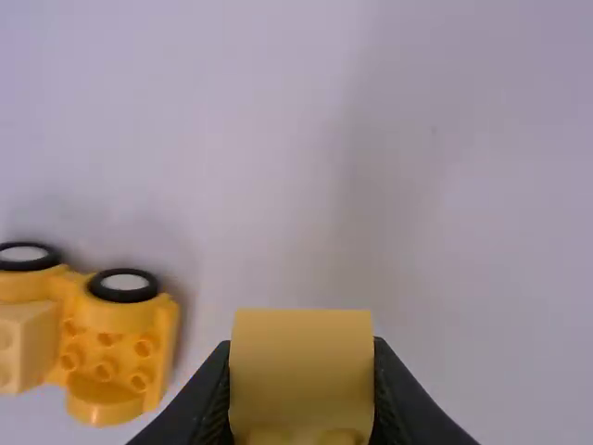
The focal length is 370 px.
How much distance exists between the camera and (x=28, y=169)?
16.2 cm

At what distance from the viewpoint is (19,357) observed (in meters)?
0.136

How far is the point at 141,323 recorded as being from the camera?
142 millimetres

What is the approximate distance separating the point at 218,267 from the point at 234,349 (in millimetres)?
81

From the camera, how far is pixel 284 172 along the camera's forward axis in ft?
0.484

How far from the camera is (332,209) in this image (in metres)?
0.148

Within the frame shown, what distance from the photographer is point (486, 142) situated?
0.136 m

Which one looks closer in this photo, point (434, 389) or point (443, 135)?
point (443, 135)

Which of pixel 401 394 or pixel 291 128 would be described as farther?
pixel 291 128

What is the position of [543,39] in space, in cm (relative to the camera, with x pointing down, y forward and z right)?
(-6.6, 12.6, 8.6)

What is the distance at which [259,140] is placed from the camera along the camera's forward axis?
0.146 m

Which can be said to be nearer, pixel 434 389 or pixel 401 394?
pixel 401 394

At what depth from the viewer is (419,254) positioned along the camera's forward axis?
14.7 centimetres

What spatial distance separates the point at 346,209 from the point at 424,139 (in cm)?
4.0

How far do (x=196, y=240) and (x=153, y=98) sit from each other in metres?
0.061

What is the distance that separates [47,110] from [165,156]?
0.056m

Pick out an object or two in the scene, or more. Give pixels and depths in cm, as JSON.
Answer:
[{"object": "paler yellow block", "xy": [30, 348], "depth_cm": 13.9}]

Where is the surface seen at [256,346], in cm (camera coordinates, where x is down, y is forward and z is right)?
(2.7, 8.2, -0.9)
